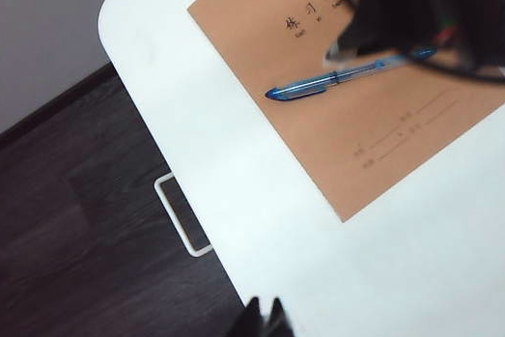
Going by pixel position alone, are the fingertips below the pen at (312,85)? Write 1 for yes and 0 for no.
1
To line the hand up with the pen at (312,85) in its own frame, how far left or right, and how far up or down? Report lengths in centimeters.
right: 1.1 centimeters, down: 6.7 centimeters
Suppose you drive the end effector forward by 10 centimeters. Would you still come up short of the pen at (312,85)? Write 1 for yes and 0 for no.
1
